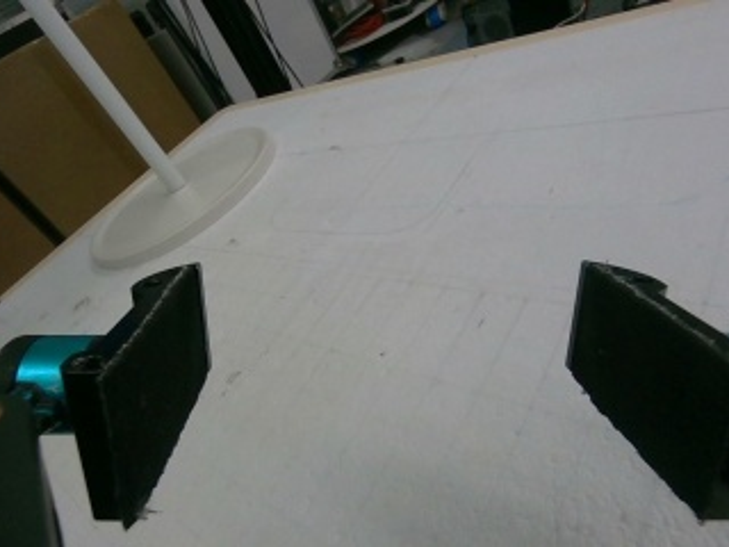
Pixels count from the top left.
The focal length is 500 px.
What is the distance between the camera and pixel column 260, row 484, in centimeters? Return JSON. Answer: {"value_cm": 19.5}
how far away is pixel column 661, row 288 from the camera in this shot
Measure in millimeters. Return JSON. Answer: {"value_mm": 87}
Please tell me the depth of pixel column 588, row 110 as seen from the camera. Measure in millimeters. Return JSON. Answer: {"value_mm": 290}
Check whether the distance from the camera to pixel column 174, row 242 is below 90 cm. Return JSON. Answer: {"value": true}
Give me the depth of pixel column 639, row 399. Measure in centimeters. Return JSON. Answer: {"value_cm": 8.4}
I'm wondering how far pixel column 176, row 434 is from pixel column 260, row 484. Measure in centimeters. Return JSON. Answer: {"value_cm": 12.4}
